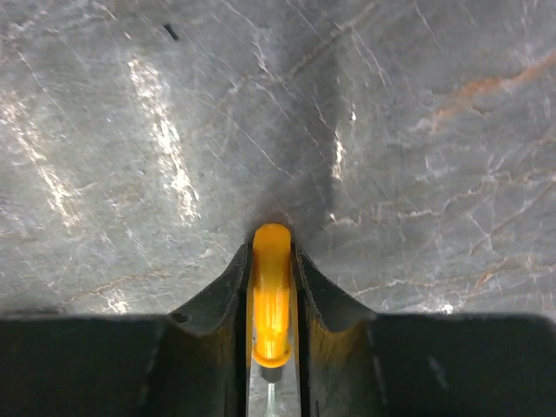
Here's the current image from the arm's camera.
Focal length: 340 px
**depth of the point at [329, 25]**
~108 millimetres

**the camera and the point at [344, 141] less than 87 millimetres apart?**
No

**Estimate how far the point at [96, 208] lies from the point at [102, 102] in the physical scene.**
~46 millimetres

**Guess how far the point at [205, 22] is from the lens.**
~108 millimetres

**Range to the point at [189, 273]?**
~159 millimetres

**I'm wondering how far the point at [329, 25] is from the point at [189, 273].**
~117 millimetres

